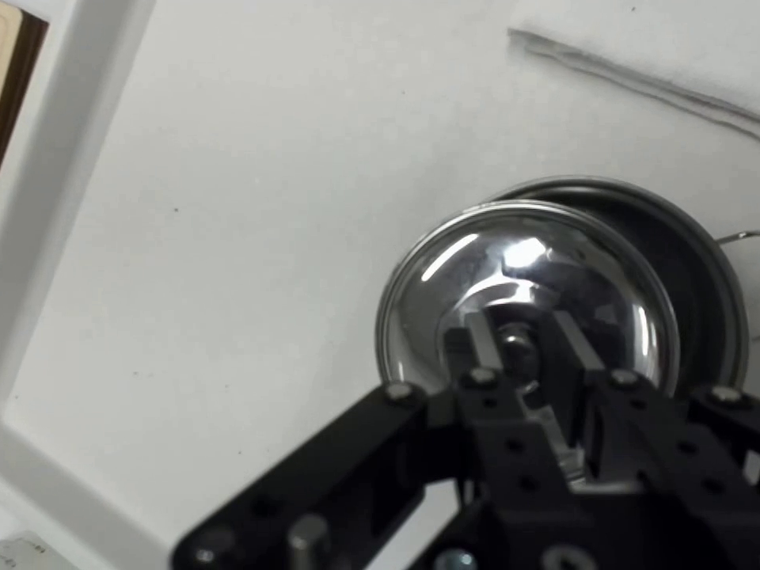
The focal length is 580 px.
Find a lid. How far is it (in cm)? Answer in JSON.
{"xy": [522, 258], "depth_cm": 17.8}
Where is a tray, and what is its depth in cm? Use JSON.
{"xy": [301, 125], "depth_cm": 25.2}
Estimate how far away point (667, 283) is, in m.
0.183
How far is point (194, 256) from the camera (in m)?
0.272
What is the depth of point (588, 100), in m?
0.213
